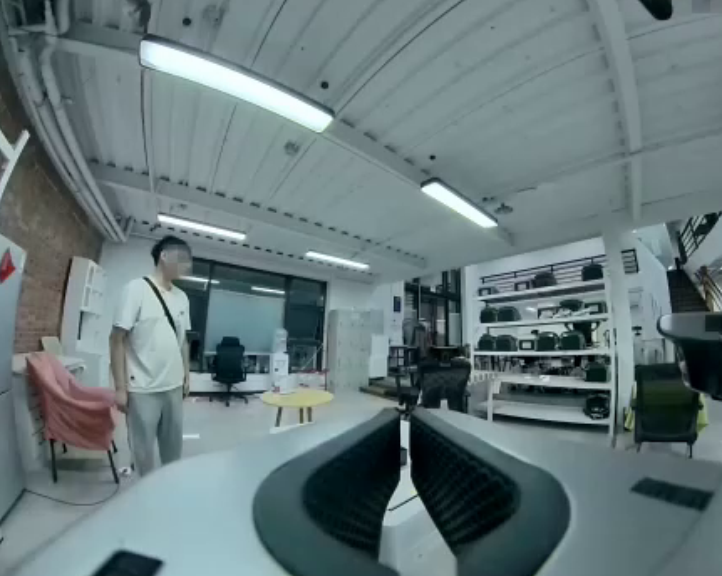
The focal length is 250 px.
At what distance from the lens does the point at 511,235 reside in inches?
147.43

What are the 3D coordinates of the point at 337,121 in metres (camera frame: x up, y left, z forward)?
(1.377, 0.230, 1.891)

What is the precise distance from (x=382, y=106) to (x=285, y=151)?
105.9cm

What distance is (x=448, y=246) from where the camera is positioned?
14.778 feet

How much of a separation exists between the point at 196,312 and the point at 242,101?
3.934m

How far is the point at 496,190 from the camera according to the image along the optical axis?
2.603 meters

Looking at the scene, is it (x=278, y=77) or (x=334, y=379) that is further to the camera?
(x=334, y=379)

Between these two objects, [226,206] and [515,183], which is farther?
[226,206]

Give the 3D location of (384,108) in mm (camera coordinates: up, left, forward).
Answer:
(1417, -144, 1735)

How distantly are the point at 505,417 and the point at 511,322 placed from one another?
144.2 cm

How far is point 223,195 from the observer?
3186 mm

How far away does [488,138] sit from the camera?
6.111 feet

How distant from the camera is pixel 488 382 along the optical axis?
3171 mm

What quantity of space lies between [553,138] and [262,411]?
16.913 ft

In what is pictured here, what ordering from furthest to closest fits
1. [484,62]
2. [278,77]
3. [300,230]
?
[300,230]
[278,77]
[484,62]

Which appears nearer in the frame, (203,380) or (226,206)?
(226,206)

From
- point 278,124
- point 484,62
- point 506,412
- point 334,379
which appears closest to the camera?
point 484,62

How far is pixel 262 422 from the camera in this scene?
3.302m

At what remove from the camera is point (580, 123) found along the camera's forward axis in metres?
1.401

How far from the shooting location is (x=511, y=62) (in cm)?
113.8

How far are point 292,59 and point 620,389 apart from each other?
15.306 feet

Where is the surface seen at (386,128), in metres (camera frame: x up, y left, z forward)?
(1.373, -0.180, 1.946)

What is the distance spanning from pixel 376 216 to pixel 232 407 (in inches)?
149.81
